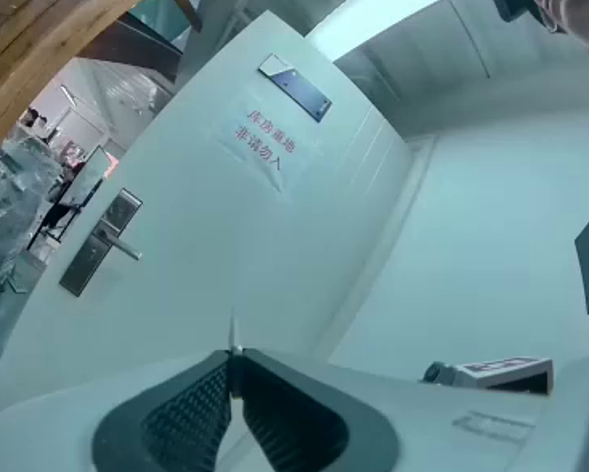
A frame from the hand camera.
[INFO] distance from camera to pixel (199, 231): 0.640 m
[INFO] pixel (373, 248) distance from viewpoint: 0.931 m
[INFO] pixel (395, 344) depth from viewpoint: 0.714 m
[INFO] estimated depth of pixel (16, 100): 0.280 m
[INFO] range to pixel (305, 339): 0.815 m
